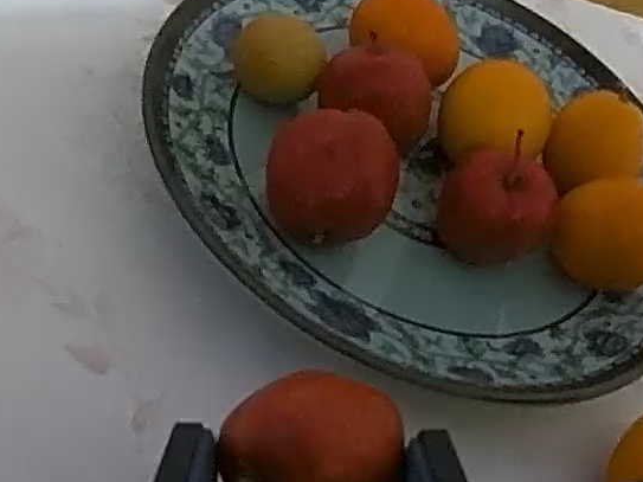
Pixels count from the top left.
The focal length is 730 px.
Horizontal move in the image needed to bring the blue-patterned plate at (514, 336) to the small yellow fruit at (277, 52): left.
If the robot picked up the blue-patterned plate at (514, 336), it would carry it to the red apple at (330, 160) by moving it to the left in the frame.
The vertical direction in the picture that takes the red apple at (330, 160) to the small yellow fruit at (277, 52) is up.
